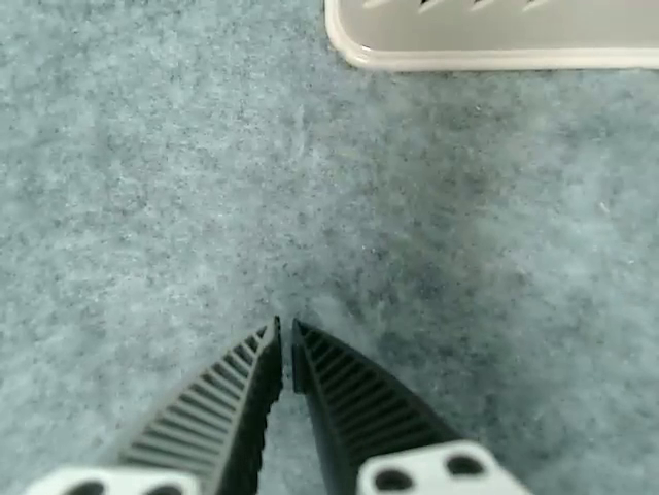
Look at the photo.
camera to the spot at x=351, y=367 distance pls
Round it.
10 cm
Could you tell me how far apart the spot at x=220, y=285 and the spot at x=351, y=367 really are? Round it.
5 cm
From this vantage point, how far off is the spot at x=523, y=208? Round it.
13 cm
Which of the spot at x=43, y=254 and the spot at x=168, y=431 is the camera farther from?
the spot at x=43, y=254
depth of the spot at x=168, y=134
Round it.
14 cm
The spot at x=649, y=387 to the spot at x=168, y=134, how far? Round it.
15 cm
